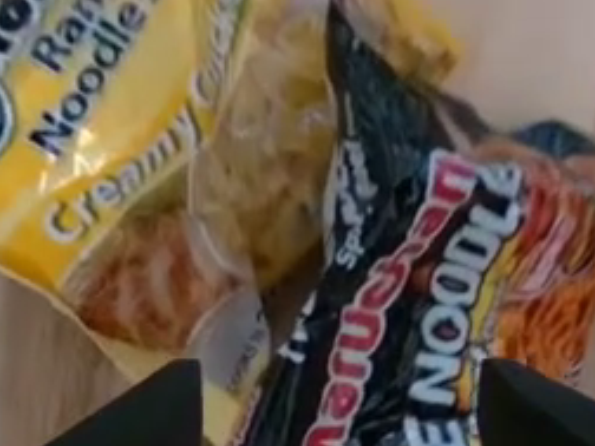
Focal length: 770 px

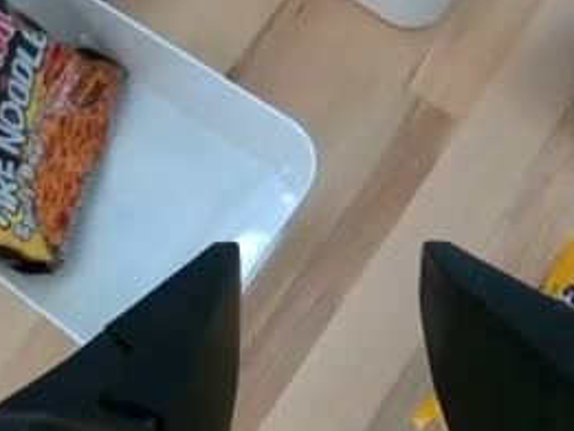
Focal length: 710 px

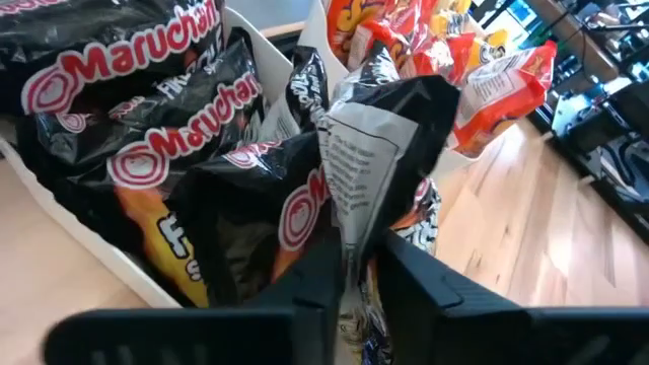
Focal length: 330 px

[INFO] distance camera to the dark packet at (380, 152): 3.3 inches
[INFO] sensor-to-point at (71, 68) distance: 4.5 inches
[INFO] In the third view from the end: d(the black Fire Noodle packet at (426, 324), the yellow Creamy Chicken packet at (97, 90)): 3.8 inches
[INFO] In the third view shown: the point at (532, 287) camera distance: 14.3 inches
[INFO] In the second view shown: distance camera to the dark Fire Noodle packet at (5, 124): 13.3 inches
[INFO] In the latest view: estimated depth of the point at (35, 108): 4.4 inches
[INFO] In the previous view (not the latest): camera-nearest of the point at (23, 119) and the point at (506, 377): the point at (506, 377)
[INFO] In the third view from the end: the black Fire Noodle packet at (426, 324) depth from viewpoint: 7.4 inches
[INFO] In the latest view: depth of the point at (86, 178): 4.7 inches
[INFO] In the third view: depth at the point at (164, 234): 5.1 inches
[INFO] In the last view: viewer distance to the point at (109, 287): 6.8 inches
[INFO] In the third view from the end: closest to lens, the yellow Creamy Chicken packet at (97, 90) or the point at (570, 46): the yellow Creamy Chicken packet at (97, 90)
